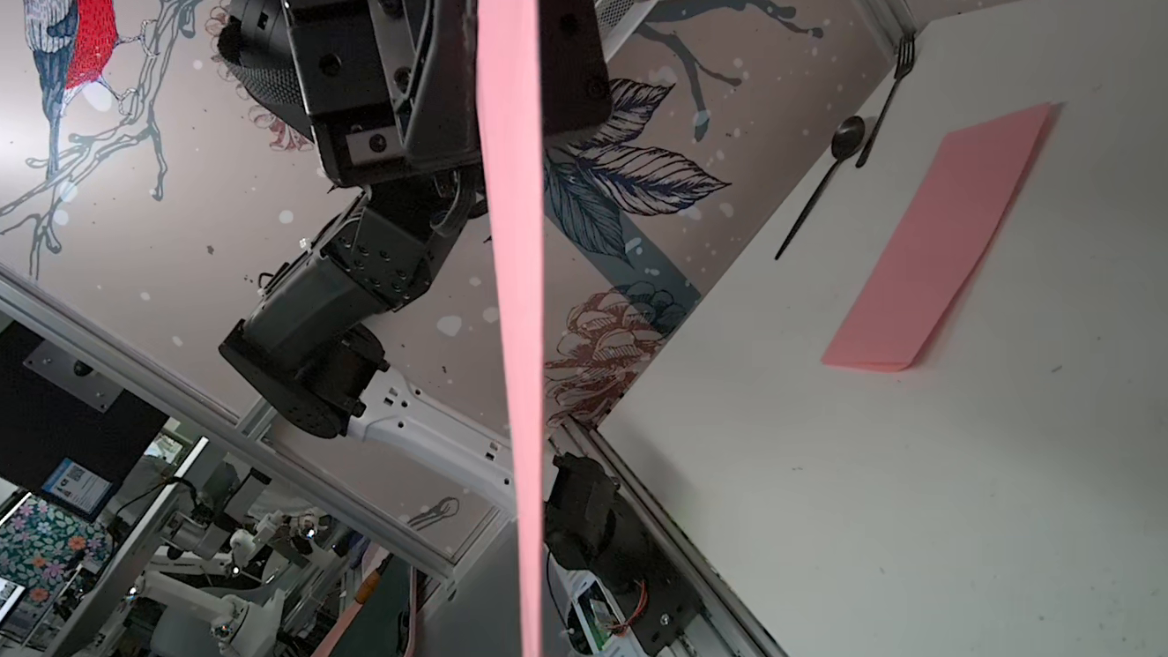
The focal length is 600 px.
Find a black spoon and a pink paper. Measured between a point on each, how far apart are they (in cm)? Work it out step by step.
Black spoon: pixel (846, 138), depth ~ 78.2 cm
Pink paper: pixel (981, 160), depth ~ 61.0 cm
Offset across the image ~ 9.2 cm
Depth offset = 78.2 - 61.0 = 17.2 cm
Straight-line distance = sqrt(offset across the image**2 + depth offset**2) = sqrt(9.2**2 + 17.2**2) = 19.5 cm
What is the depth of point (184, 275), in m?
0.75
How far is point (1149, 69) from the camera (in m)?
0.53
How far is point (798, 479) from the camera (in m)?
0.56
